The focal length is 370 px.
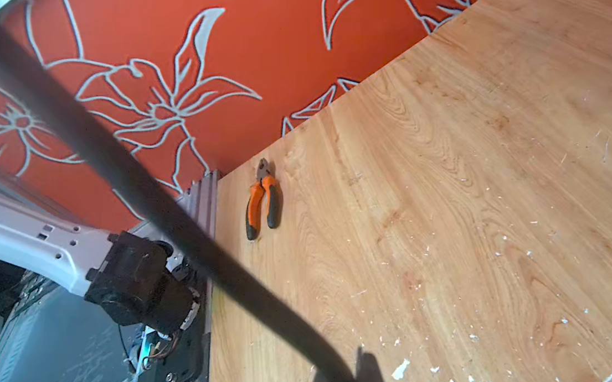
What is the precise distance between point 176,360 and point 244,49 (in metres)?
0.465

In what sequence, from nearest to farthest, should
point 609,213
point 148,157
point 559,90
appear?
point 609,213 < point 559,90 < point 148,157

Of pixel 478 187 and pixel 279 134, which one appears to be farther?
pixel 279 134

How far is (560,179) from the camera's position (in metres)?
0.386

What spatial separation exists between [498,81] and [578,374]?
360mm

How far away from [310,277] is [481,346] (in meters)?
0.195

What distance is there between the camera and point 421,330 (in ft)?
1.191

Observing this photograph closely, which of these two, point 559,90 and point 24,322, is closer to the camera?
point 559,90

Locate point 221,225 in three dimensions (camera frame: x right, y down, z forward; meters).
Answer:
(-0.117, 0.043, 0.554)

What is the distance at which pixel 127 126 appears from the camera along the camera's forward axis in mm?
717

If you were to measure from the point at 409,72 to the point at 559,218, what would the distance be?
1.051 feet

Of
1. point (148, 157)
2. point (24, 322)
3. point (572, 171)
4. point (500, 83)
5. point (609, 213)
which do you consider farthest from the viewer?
point (148, 157)

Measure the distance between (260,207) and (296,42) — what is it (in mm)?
306

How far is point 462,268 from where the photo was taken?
0.378 m

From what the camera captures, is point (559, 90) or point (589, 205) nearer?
point (589, 205)

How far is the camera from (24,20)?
0.591 metres

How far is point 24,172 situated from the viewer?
742mm

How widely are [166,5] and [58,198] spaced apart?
42.2 cm

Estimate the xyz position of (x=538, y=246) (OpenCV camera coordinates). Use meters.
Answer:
(0.238, 0.052, 0.359)

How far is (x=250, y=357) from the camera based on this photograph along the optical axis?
41.9 cm

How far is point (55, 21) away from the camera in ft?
1.953

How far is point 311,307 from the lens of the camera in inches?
16.65

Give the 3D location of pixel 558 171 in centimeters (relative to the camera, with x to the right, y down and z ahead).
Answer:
(28.7, -2.1, 39.2)
